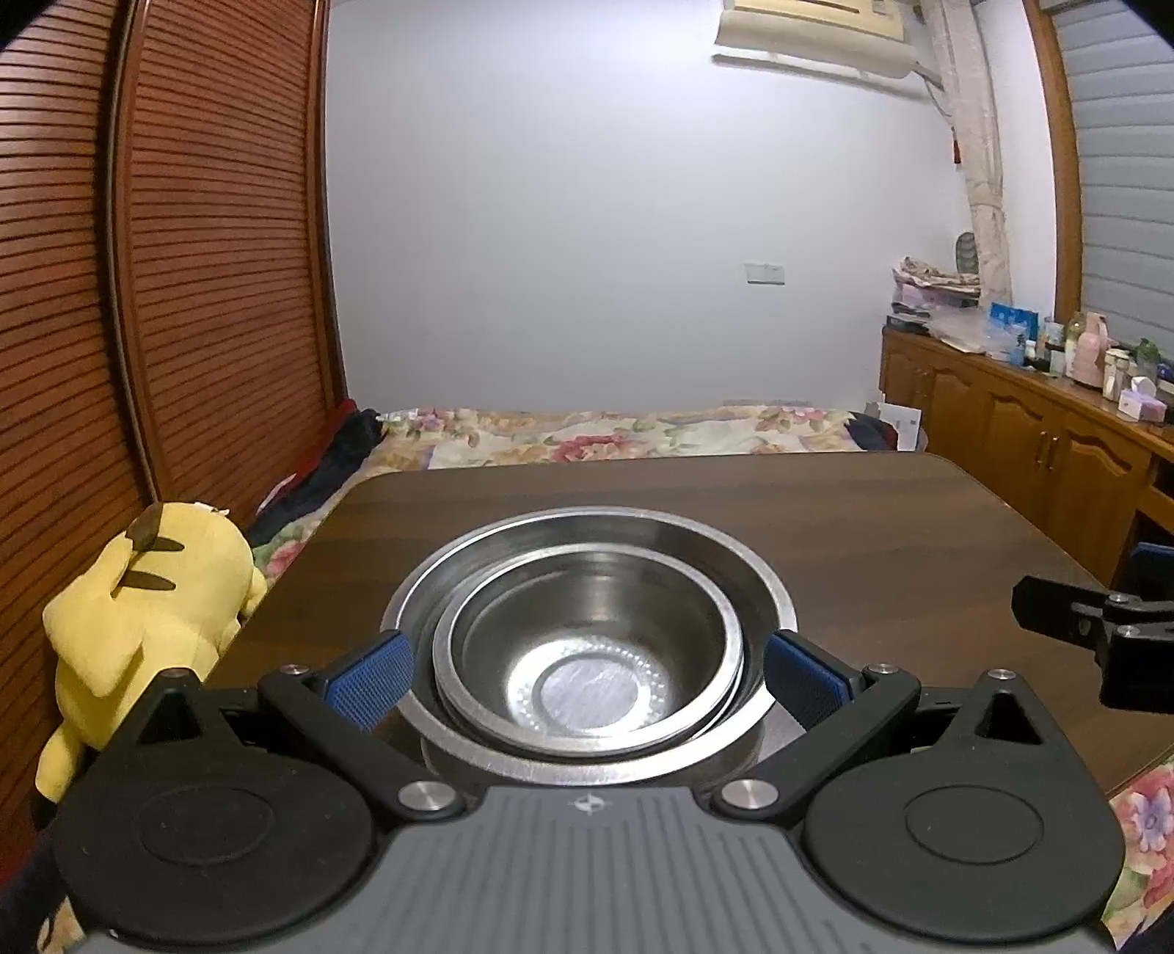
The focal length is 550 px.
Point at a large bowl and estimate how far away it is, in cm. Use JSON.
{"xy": [593, 650], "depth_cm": 26.4}
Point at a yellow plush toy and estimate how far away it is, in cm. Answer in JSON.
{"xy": [169, 591], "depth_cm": 54.3}
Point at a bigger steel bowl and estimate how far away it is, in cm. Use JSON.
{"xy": [752, 588], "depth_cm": 24.4}
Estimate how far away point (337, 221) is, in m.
1.995
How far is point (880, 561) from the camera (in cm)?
37.8
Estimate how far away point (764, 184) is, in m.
1.929
